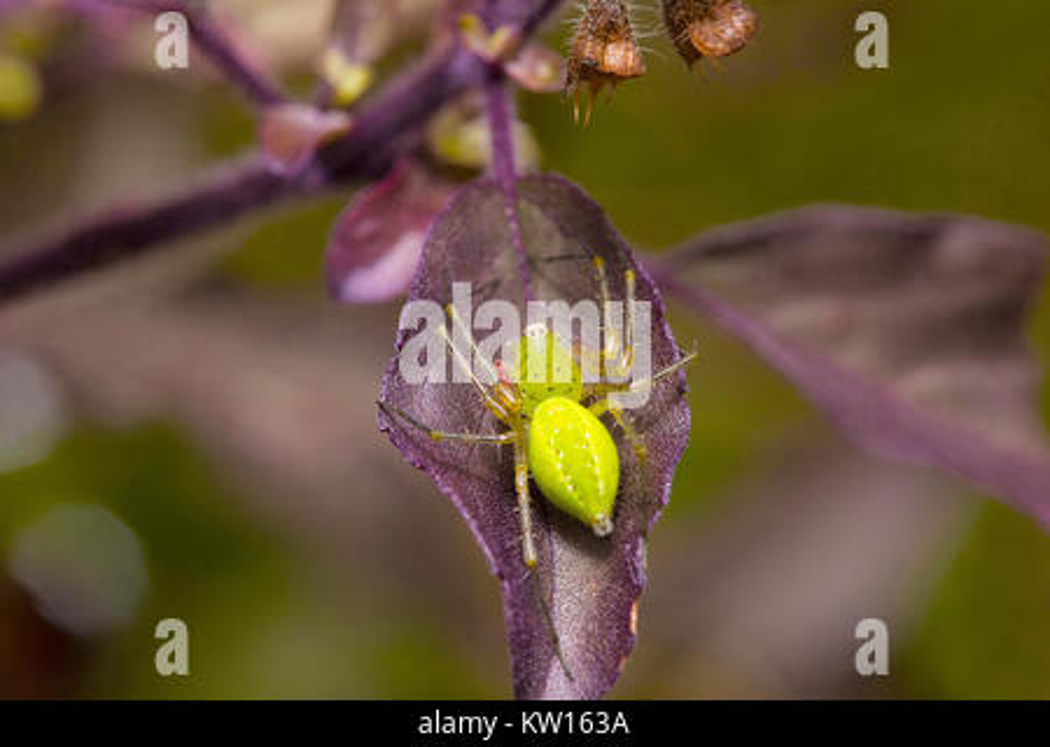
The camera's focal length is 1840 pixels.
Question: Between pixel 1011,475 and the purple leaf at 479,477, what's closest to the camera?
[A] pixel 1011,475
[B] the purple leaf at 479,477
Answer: B

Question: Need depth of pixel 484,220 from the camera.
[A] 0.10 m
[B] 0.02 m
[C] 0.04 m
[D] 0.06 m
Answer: A

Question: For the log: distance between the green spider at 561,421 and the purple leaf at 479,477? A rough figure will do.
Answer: 0.01 m

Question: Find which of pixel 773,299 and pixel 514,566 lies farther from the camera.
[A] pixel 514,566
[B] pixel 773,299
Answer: B

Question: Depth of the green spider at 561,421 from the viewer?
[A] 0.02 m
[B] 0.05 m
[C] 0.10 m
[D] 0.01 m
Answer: C

